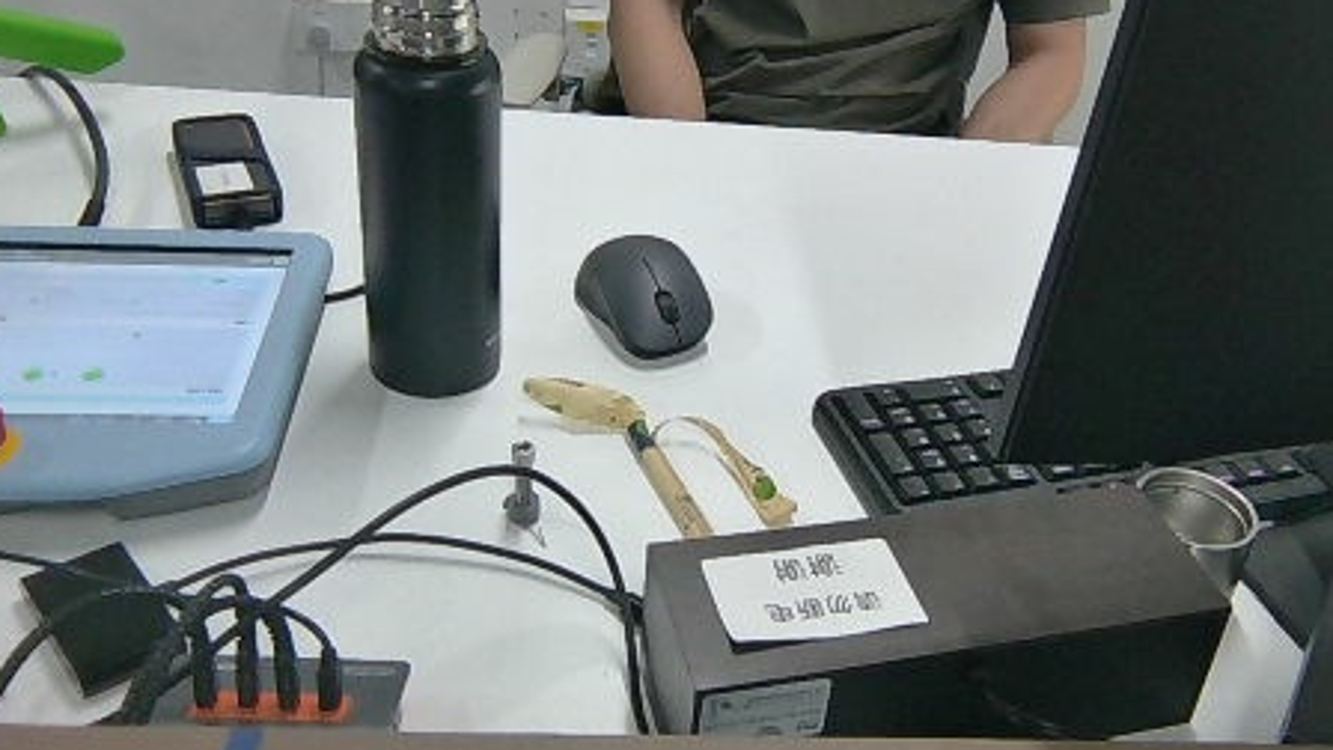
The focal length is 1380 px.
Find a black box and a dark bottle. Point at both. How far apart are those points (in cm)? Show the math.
Black box: pixel (1075, 623), depth: about 54.1 cm
Dark bottle: pixel (426, 72), depth: about 64.8 cm
Offset in the image plane: about 36.7 cm
Depth offset = 64.8 - 54.1 = 10.7 cm
Total distance = sqrt(offset in the image plane^2 + depth offset^2) = sqrt(36.7^2 + 10.7^2) = 38.2 cm
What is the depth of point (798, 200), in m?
0.972
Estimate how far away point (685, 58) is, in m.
1.340
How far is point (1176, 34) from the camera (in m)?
0.414
